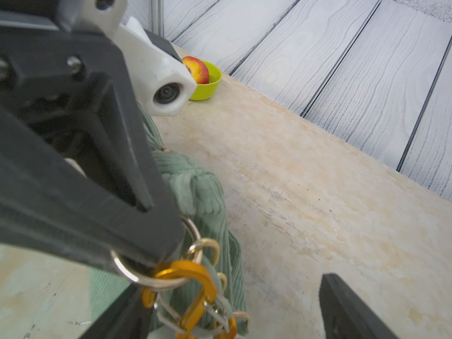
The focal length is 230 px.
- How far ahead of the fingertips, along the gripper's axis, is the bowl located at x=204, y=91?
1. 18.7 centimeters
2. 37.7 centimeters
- 2
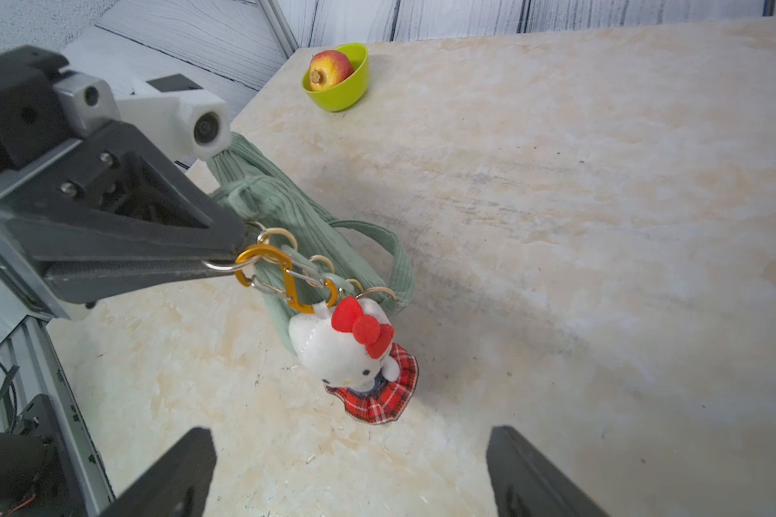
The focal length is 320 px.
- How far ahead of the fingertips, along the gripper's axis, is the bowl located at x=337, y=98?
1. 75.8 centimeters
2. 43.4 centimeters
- 2
